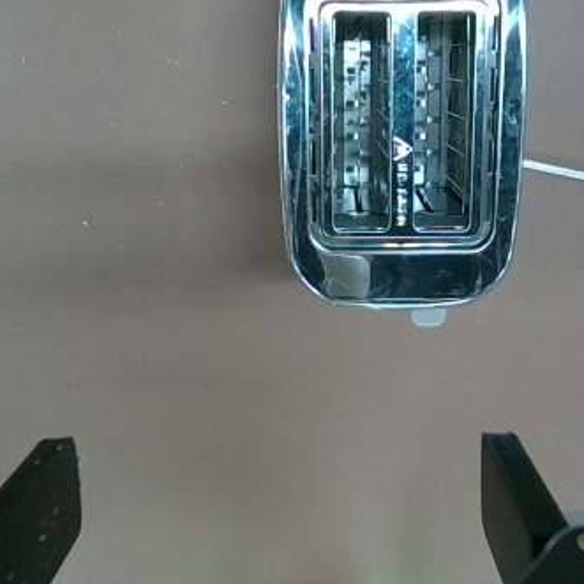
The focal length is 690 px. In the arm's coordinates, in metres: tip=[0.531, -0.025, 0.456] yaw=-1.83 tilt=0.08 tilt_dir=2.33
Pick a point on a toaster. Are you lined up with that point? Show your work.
Toaster: at (404, 106)
Going straight down, the gripper lands at: (321, 212)
Gap right in the picture: about 0.053 m
Gap up in the picture: about 0.067 m
Picture right, in the arm's axes = (cos(yaw), sin(yaw)) = (cos(-1.83), sin(-1.83)) = (-0.256, -0.967)
Picture up, in the arm's axes = (-sin(yaw), cos(yaw)) = (0.967, -0.256)
Move = gap right * picture right + gap up * picture up = 0.053 * (-0.256, -0.967) + 0.067 * (0.967, -0.256) = (0.051, -0.068) m
Target = tip + move = (0.531, -0.025) + (0.051, -0.068) = (0.582, -0.093) m
Distance to move = sqrt(0.051^2 + (-0.068)^2) = 0.085 m
Lined up (within 0.02 m)? 0.085 >= 0.02, so no
